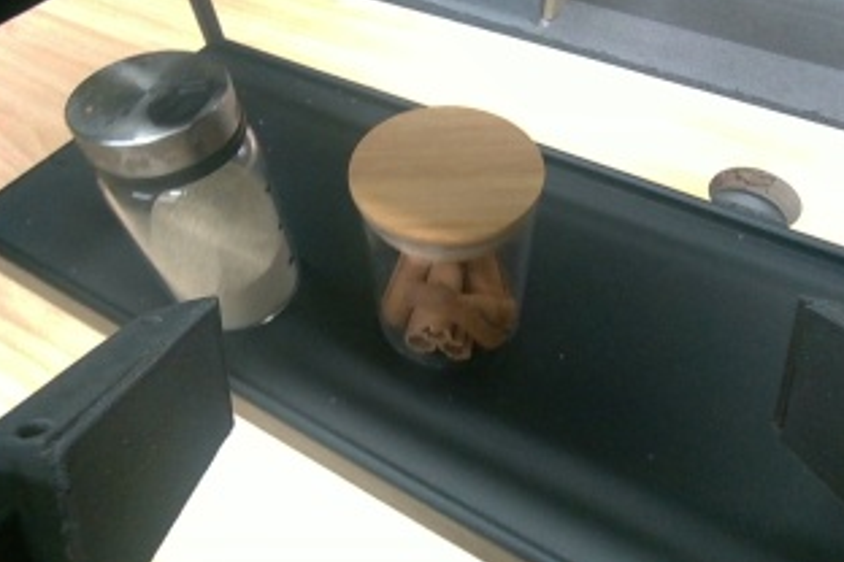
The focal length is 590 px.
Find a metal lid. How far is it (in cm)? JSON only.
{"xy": [152, 112], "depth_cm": 18.4}
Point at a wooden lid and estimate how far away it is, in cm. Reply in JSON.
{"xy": [447, 231], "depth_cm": 18.0}
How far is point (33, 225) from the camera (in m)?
0.288
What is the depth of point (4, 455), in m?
0.055
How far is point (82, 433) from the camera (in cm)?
5.9
